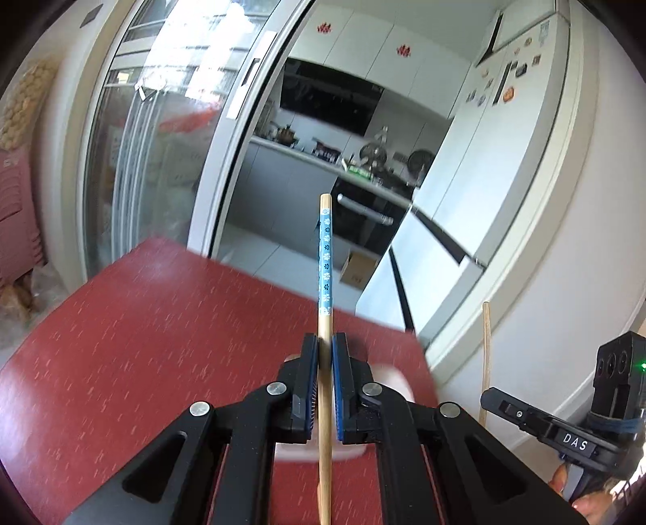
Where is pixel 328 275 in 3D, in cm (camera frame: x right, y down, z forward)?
(0.1, -0.1, 13.4)

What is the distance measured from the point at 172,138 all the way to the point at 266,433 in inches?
27.62

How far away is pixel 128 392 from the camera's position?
22.3cm

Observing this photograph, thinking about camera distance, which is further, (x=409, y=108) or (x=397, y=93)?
(x=409, y=108)

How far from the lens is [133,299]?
34.9cm

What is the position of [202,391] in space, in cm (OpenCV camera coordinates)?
(-17.0, 15.8, 28.7)

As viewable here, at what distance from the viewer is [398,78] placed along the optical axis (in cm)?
143.1

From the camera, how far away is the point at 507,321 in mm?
460

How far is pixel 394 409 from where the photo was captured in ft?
0.224

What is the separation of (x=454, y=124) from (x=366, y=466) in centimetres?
147.0

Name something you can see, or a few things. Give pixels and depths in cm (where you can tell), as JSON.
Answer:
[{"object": "blue flowered band", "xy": [325, 259]}, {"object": "red table", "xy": [141, 343], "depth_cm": 29.3}, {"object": "glass sliding door", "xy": [162, 141]}, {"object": "white wall", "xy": [565, 283]}, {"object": "kitchen doorway", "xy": [343, 162], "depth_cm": 183.2}]

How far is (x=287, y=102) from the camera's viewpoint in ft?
6.318

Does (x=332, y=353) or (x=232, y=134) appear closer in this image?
(x=332, y=353)

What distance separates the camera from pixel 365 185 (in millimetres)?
1751

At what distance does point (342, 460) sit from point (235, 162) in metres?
0.591

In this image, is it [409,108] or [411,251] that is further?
[409,108]

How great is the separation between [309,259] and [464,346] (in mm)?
1663

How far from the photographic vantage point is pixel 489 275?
1.518ft
